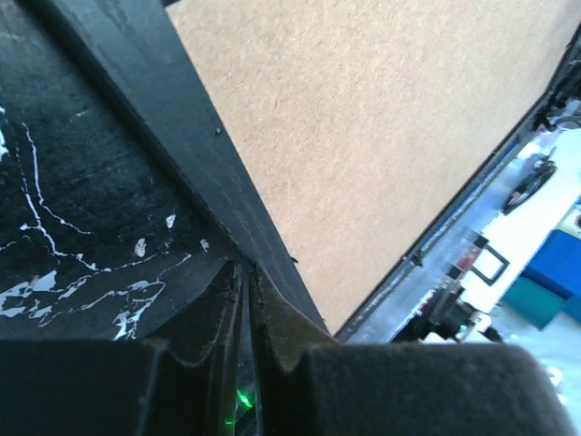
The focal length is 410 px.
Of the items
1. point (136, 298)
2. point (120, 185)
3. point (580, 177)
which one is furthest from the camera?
point (580, 177)

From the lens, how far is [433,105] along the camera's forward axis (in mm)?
207

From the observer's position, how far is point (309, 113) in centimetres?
12.5

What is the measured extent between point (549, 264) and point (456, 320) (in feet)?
5.363

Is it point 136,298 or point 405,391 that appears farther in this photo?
point 136,298

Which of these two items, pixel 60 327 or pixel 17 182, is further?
pixel 60 327

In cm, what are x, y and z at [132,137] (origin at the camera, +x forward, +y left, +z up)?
(9.1, 3.7, 1.9)

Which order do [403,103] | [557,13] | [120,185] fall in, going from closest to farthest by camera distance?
1. [120,185]
2. [403,103]
3. [557,13]

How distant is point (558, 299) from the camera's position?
7.889 feet

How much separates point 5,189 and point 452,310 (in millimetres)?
1257

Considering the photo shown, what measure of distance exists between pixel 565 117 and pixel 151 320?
707mm

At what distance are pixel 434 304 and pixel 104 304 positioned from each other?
3.590 feet

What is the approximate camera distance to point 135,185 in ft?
0.329

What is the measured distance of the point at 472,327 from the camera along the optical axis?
120.2 cm

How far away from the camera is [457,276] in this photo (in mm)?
1009

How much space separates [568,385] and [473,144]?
8.276 ft

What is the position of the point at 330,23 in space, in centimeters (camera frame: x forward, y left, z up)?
(11.0, -1.1, 5.2)

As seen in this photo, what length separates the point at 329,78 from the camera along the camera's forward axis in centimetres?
12.3

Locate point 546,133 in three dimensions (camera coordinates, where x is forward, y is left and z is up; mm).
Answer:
(694, -412, 137)

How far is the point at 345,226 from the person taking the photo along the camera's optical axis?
0.214 metres

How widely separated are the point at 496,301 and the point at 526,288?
0.259m

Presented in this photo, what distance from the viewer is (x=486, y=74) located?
245mm

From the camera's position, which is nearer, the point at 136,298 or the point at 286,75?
the point at 286,75
